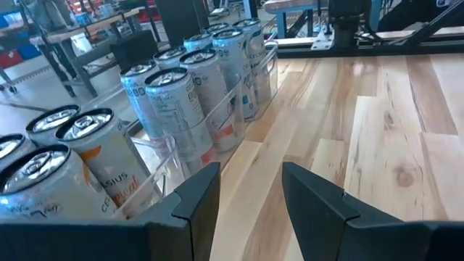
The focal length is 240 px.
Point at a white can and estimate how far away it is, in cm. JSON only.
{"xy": [92, 133], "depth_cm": 21.1}
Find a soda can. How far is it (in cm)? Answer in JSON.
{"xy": [42, 127], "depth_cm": 23.3}
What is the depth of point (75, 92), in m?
3.501
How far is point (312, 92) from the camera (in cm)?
50.1
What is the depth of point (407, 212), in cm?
25.5
